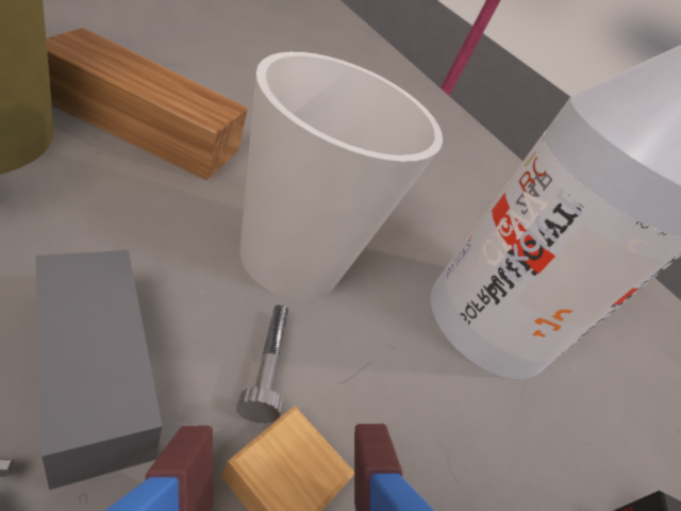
Question: How much should the end effector move right or left, up or down, and forward or back to get to the block at (93, 368)?
Answer: Left 5.1 cm / up 2.8 cm / back 0.2 cm

Question: how should u move the fingers to reach the bolt at (262, 395) (side, height, depth)
Answer: Left 0.8 cm / up 1.4 cm / forward 1.7 cm

Question: Test item: indicate whether the block at (143, 102) is located left or right of the gripper.
Answer: Left

Question: How far forward must the end effector still travel before its fingertips draw level with the block at (143, 102)?
Answer: 9.2 cm

Question: Report fingertip-to-block at (287, 468) range.
Answer: 0.3 cm

